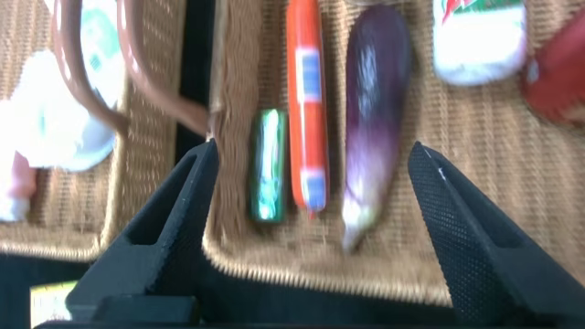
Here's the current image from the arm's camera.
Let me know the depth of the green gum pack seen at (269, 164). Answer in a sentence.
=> The range from the camera to the green gum pack seen at (269, 164) is 22.6 centimetres.
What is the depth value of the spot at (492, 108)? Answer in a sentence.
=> Seen from the camera, the spot at (492, 108) lies at a depth of 21.2 centimetres.
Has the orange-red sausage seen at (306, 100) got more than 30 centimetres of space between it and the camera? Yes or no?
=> no
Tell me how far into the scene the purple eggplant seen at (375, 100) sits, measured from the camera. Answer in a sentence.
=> The purple eggplant seen at (375, 100) appears at a camera distance of 19.5 centimetres.
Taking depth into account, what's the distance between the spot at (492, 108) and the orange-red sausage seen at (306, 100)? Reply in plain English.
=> Straight-line distance, the spot at (492, 108) to the orange-red sausage seen at (306, 100): 13.3 centimetres.
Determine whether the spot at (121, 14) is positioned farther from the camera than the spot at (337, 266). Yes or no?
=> no
